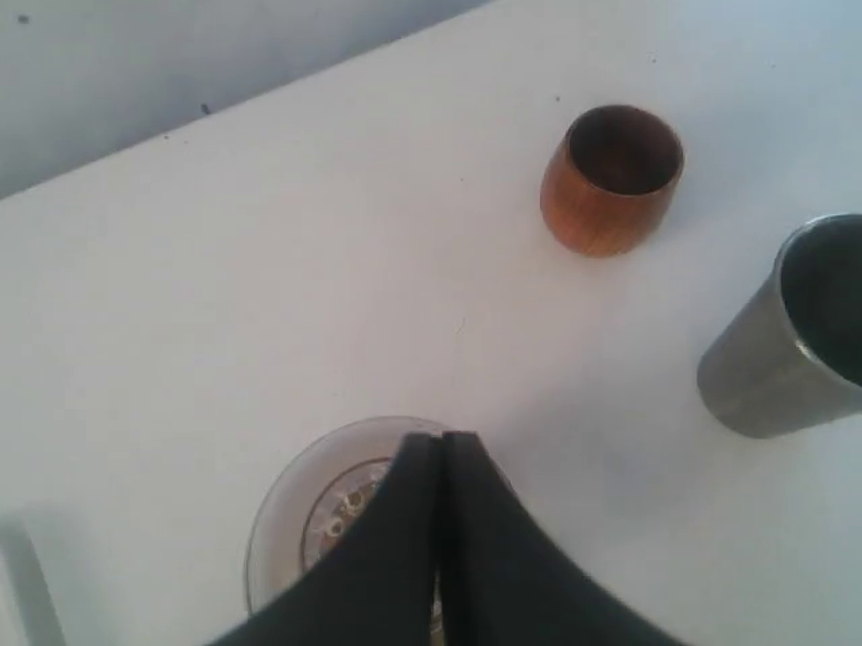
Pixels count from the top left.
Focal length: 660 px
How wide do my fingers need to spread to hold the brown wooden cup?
7.0cm.

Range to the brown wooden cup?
40.5cm.

